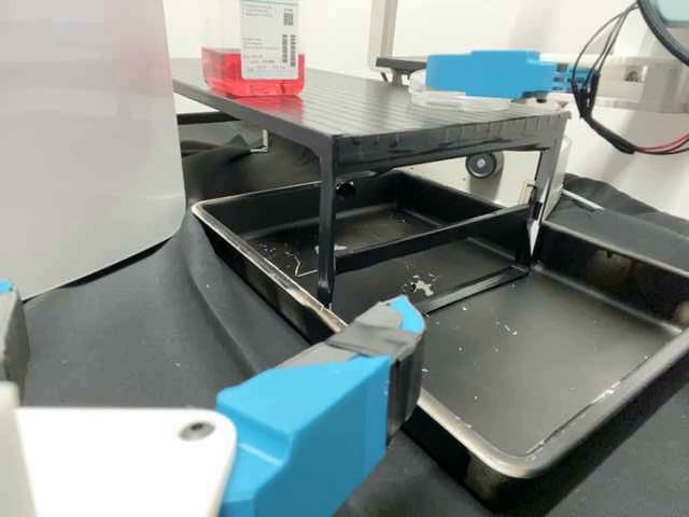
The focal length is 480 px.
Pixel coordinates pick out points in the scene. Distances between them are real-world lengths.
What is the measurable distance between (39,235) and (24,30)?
0.479ft

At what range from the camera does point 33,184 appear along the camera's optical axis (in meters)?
0.366

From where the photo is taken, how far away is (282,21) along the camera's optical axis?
1.323ft

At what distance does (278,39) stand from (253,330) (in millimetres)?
243

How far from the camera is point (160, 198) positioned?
0.466m

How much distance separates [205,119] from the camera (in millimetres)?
892

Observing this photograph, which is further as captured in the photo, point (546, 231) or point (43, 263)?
point (546, 231)

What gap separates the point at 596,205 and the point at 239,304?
0.531 meters

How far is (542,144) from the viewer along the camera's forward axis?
0.404 m

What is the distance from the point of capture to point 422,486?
9.79 inches

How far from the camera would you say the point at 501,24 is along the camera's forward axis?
811 millimetres

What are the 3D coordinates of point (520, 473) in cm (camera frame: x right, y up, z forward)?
(7.7, -9.2, 21.0)

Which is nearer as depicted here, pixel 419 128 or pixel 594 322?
pixel 419 128

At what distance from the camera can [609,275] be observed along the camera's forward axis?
0.431m

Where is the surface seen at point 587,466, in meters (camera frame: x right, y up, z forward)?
(0.133, -0.112, 0.265)

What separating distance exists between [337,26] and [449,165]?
599 millimetres

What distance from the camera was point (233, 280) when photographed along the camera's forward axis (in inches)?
16.60

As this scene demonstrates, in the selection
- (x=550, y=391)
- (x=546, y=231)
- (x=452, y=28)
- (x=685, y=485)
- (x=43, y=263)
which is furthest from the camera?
(x=452, y=28)

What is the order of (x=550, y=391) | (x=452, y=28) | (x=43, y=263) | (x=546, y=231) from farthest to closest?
(x=452, y=28)
(x=546, y=231)
(x=43, y=263)
(x=550, y=391)

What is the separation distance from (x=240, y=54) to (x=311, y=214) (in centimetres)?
21.0

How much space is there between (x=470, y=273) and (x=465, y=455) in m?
0.268

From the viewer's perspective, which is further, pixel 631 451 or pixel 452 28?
pixel 452 28

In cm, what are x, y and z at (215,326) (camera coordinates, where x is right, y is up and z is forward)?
(-9.2, -4.9, 35.2)
